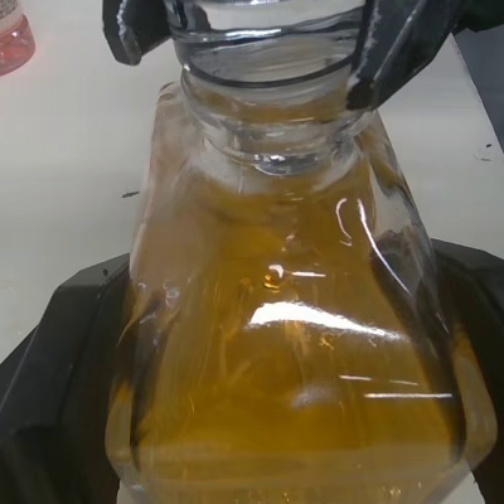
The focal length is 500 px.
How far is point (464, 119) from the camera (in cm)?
23.9
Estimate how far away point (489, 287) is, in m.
0.069
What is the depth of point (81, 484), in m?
0.061
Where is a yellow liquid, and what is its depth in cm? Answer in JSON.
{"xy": [340, 389], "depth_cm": 6.3}
